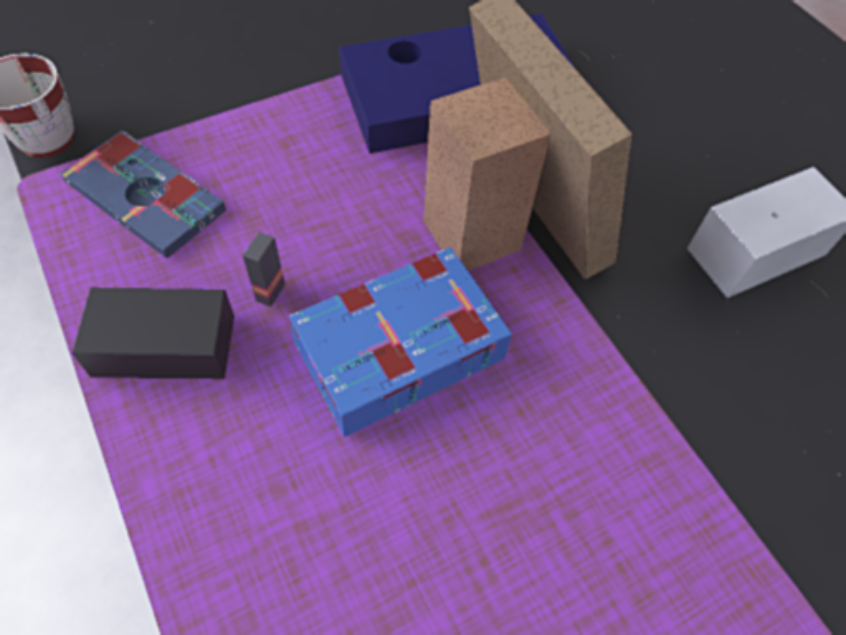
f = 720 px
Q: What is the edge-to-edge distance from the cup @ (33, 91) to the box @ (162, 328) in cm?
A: ~15.1 cm.
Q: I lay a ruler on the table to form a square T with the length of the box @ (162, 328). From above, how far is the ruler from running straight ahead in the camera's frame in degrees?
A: ~0°.
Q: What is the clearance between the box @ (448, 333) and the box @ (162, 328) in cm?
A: ~4.1 cm.
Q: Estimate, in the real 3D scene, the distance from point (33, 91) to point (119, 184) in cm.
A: ~11.1 cm.
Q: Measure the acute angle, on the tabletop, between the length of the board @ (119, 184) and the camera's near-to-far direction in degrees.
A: ~56°.
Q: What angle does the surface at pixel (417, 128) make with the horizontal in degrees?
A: ~90°.
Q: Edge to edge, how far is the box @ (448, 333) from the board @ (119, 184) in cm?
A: ~11.3 cm.
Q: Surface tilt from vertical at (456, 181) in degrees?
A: ~0°.
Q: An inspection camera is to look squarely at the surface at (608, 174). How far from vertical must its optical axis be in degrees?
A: ~90°.
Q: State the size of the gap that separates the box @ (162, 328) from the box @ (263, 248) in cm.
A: ~1.7 cm.
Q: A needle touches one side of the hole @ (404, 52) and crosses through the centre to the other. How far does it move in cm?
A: ~2.8 cm.
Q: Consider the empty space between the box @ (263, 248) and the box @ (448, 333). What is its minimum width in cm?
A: ~3.1 cm.
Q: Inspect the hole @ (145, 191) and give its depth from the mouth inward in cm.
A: ~0.8 cm.
